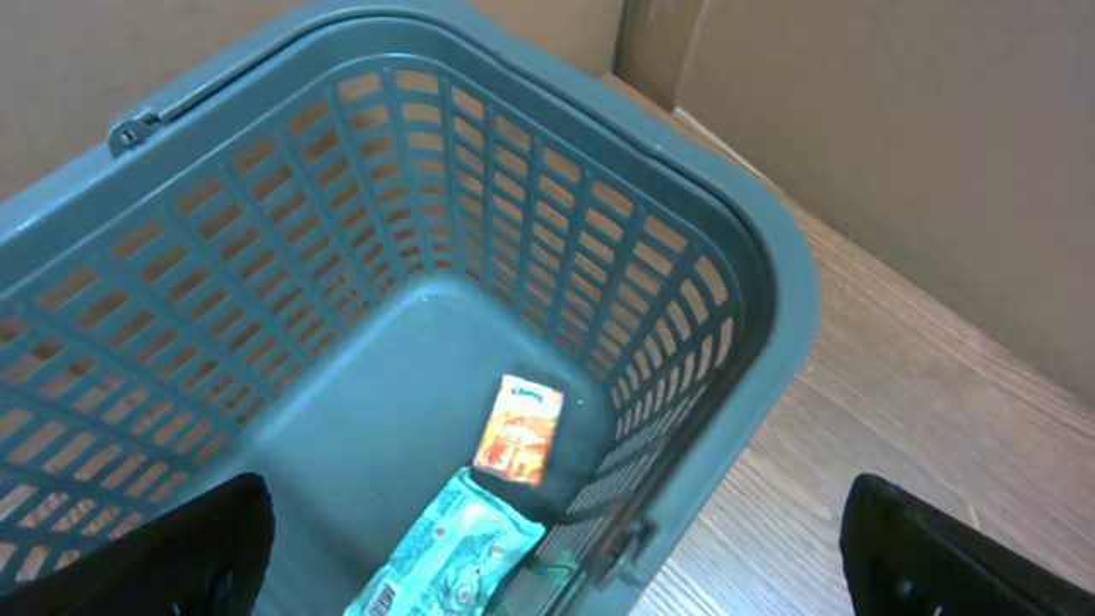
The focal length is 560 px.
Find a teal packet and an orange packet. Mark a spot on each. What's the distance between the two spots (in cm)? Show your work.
Teal packet: pixel (469, 539), depth ≈ 38.8 cm
Orange packet: pixel (515, 445), depth ≈ 41.6 cm
Offset across the image ≈ 6.7 cm
Depth offset = 41.6 − 38.8 = 2.8 cm
Straight-line distance = √(offset across the image² + depth offset²) = √(6.7² + 2.8²) = 7.3 cm
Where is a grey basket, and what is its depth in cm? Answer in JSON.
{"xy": [385, 219], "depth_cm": 41.3}
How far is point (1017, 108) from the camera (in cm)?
43.2
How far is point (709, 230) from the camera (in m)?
0.265
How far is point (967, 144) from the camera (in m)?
0.474
